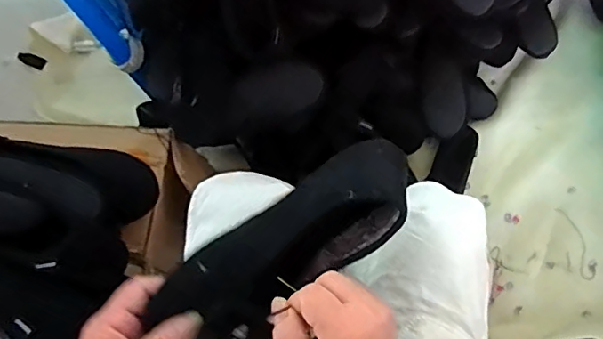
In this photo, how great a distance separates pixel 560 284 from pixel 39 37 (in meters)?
1.185

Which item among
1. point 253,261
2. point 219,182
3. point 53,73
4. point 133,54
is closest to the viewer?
point 253,261

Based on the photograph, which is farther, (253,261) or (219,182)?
(219,182)

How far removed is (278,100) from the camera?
0.873 m

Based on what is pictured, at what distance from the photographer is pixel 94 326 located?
0.417m

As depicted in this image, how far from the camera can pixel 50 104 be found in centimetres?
115.7

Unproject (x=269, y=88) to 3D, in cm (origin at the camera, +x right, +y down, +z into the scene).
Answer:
(-4.5, -12.9, 85.3)

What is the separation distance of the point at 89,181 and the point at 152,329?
340 mm

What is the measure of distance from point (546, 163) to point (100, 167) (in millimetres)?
797

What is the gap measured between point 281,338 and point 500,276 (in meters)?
0.681

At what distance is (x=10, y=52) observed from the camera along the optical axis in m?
1.229

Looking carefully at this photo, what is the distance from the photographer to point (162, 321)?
0.423 m

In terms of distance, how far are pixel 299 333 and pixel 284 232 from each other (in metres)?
0.084

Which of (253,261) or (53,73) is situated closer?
(253,261)

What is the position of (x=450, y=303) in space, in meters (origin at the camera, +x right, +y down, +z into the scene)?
(0.149, 0.134, 0.490)

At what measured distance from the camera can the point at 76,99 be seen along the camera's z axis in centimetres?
116.1

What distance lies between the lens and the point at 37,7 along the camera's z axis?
1.218m

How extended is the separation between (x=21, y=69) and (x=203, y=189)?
2.745ft

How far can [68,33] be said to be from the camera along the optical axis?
3.827ft

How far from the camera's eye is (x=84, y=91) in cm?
116.3

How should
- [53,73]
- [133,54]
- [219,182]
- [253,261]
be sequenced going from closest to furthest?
[253,261] → [219,182] → [133,54] → [53,73]

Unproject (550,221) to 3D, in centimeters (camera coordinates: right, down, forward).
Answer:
(48.9, 10.2, 94.1)
